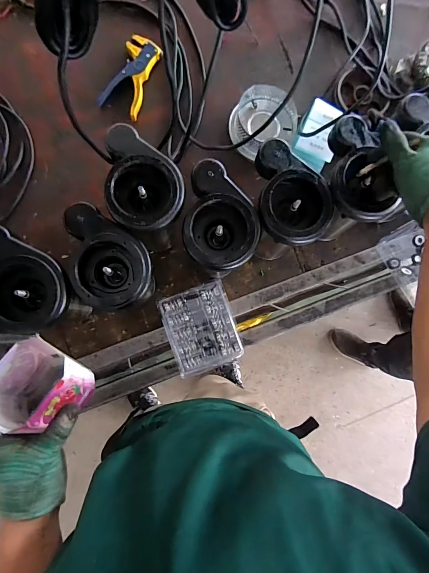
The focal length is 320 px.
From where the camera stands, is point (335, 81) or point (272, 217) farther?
point (335, 81)

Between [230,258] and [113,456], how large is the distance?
1.062 ft

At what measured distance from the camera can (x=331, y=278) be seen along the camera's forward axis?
0.671m

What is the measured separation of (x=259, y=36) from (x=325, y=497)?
2.876 feet

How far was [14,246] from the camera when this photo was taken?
0.495 metres

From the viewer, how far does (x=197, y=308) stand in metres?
0.639

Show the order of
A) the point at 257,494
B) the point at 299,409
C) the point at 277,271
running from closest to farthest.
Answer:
the point at 257,494, the point at 277,271, the point at 299,409

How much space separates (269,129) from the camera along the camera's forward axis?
0.708 m

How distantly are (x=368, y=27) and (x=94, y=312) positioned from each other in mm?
837

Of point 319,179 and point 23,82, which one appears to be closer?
point 319,179

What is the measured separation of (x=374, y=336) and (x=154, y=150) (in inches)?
49.31

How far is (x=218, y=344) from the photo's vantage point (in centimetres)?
62.7

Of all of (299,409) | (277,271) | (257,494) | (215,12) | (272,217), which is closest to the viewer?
(257,494)

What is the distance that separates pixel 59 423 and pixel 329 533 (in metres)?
0.292

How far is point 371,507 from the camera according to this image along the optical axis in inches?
9.43

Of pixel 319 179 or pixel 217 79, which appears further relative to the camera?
pixel 217 79

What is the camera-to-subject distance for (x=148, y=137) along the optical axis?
0.729 m

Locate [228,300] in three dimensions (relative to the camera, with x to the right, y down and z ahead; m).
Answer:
(0.031, 0.034, 0.663)

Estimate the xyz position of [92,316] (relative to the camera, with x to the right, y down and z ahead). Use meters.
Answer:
(-0.245, 0.065, 0.647)

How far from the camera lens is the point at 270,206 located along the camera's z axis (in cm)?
50.3

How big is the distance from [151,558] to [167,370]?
1.403 ft

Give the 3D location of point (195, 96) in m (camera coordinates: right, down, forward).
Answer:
(-0.039, -0.396, 0.720)

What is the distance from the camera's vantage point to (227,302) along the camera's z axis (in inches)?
25.83
